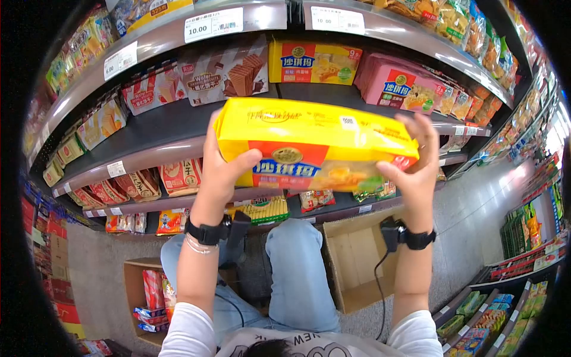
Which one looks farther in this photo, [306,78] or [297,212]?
[297,212]

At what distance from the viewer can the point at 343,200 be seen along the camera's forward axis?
0.953m

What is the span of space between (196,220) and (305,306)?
0.372 metres

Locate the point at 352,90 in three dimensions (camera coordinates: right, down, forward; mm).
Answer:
(159, -257, 479)

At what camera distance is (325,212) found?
0.927m

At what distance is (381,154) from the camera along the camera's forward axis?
198mm

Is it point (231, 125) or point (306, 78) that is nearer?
point (231, 125)

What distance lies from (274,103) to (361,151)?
107 mm

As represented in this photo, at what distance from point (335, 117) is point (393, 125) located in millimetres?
83

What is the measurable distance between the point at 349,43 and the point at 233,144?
407mm

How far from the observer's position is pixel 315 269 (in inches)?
17.57

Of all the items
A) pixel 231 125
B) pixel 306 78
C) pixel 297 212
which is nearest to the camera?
pixel 231 125

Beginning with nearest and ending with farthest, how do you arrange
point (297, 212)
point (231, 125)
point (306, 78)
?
point (231, 125) < point (306, 78) < point (297, 212)

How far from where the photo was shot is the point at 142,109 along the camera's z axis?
37.6 centimetres

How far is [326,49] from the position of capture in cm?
37.5

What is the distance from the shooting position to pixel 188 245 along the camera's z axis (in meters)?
0.235

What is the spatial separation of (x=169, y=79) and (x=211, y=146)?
35.0 cm

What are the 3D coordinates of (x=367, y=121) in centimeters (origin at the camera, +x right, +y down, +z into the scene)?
(8.0, -6.7, 19.6)

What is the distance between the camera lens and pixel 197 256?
0.236m

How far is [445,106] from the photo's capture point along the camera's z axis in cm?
45.6

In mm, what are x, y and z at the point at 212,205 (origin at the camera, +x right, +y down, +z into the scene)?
(-112, 35, 219)

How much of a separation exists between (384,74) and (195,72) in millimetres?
438
